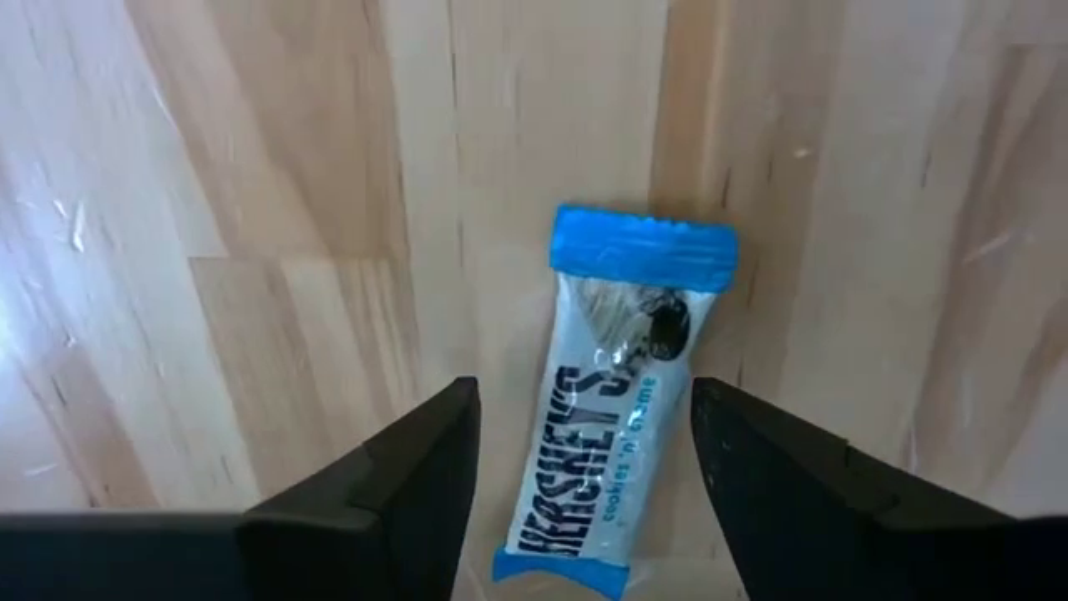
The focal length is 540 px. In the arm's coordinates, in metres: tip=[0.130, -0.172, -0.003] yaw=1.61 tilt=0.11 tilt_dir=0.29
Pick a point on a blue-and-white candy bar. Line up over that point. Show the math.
Blue-and-white candy bar: pixel (613, 438)
Going straight down, the gripper lands at: (588, 399)
Gap right in the image ≈ 0.006 m
Gap up in the image ≈ -0.009 m
Image right, in the arm's axes = (cos(yaw), sin(yaw)) = (cos(1.61), sin(1.61)) = (-0.039, 0.999)
Image up, in the arm's axes = (-sin(yaw), cos(yaw)) = (-0.999, -0.039)
Move = gap right × image right + gap up × image up = 0.006 × (-0.039, 0.999) + (-0.009) × (-0.999, -0.039) = (0.009, 0.006) m
Target = tip + move = (0.130, -0.172) + (0.009, 0.006) = (0.139, -0.166) m
Length of the move = √(0.009² + 0.006²) = 0.011 m
Lined up already (within 0.02 m)? 0.011 < 0.02, so yes
